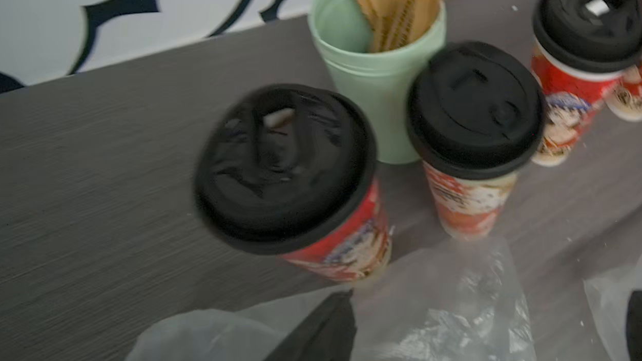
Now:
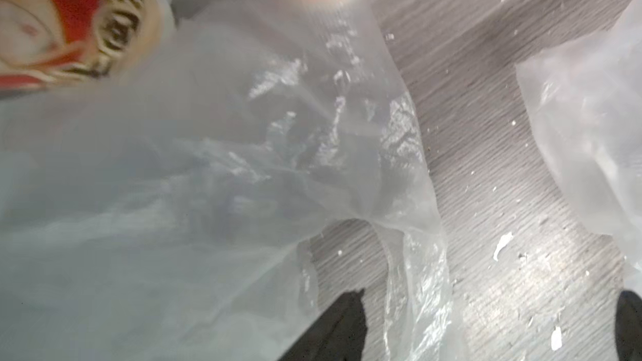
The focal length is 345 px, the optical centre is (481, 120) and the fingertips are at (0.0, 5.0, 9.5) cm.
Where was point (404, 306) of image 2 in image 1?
out of view
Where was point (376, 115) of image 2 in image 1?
[506, 307]
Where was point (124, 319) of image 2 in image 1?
out of view
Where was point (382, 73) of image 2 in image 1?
[513, 282]
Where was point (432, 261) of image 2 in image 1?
out of view
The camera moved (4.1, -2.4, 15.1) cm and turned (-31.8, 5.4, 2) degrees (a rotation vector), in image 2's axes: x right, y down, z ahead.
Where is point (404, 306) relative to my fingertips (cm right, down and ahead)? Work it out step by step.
In image 1: out of view, so can't triangulate
Depth ≈ 18.2 cm
Right of the camera ≈ -4.1 cm
Down from the camera ≈ 9.2 cm
From the fingertips = (right, down, depth) − fingertips = (-4.1, 9.2, 18.2) − (0.0, 5.0, 9.5) = (-4.1, 4.2, 8.7) cm
If I closed now, would that point be between the fingertips? no
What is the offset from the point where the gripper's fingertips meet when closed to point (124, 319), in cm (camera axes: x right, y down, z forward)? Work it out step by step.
In image 1: out of view, so can't triangulate
Depth ≈ 16.1 cm
Right of the camera ≈ -16.7 cm
Down from the camera ≈ 8.7 cm
From the fingertips = (right, down, depth) − fingertips = (-16.7, 8.7, 16.1) − (0.0, 5.0, 9.5) = (-16.7, 3.7, 6.6) cm
If I closed now, would that point be between the fingertips? no
